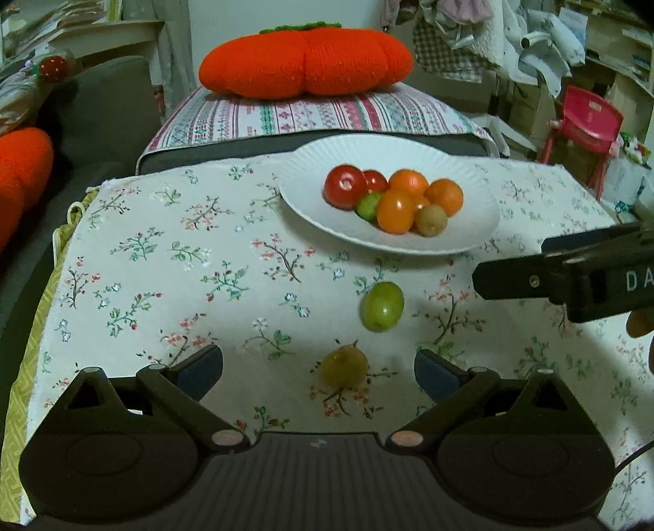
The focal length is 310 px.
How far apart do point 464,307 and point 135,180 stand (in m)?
0.370

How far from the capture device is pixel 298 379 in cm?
17.9

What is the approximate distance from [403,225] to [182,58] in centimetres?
178.5

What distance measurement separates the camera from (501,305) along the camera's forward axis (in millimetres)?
214

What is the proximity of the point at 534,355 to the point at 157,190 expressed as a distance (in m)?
0.396

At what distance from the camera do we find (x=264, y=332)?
202 millimetres

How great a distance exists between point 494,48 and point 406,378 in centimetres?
119.3

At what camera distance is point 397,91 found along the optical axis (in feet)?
1.471

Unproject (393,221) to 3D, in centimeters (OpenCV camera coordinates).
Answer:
(6.1, -4.7, 23.8)

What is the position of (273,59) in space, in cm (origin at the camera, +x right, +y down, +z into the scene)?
(-6.1, -29.8, 33.2)

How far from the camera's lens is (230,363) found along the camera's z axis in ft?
0.611

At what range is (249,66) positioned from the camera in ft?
1.108

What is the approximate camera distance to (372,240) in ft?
0.743

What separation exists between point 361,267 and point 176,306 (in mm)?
149

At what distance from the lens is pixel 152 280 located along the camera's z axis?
234 mm

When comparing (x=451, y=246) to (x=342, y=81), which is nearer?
(x=451, y=246)

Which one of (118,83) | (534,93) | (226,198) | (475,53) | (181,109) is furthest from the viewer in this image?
(534,93)

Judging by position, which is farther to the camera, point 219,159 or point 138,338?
point 219,159

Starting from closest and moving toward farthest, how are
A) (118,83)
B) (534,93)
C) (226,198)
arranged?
(226,198) < (118,83) < (534,93)

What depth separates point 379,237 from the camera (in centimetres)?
23.6

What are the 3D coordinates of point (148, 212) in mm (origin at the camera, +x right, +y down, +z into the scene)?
(-183, -73, 287)

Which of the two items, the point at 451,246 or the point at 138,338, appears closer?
the point at 138,338

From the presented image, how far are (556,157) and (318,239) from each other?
1725 mm
